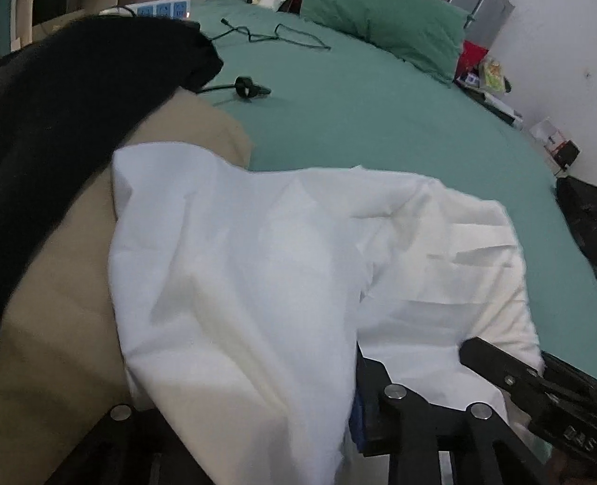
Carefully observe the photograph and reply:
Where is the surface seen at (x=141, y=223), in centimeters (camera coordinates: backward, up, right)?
(-7.8, 0.6, -4.7)

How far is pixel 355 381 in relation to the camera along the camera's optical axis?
8.4cm

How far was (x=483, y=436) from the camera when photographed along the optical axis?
49mm

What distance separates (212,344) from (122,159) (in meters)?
0.07

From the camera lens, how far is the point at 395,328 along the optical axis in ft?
0.47

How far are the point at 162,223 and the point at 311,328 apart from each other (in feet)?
0.19

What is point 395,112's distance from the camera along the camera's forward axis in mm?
393

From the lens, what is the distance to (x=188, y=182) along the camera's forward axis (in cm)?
9.4

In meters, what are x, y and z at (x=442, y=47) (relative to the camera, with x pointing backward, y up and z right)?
(-0.795, 0.731, 0.525)

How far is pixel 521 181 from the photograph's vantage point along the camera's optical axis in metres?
0.48

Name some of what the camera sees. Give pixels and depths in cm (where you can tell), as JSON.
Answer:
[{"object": "green bed sheet", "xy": [397, 118], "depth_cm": 37.9}, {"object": "beige garment", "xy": [45, 330]}, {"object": "black cable", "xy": [279, 34]}, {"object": "white garment", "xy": [256, 259], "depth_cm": 9.5}, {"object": "green pillow", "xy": [379, 15]}, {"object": "black garment", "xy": [21, 142]}]

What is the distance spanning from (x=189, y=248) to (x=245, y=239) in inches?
0.86

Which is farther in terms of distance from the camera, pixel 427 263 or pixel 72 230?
pixel 427 263

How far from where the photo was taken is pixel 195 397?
60 millimetres

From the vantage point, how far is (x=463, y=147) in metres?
0.42

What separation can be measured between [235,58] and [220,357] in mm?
410

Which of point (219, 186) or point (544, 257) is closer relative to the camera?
point (219, 186)

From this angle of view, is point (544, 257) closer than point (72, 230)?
No
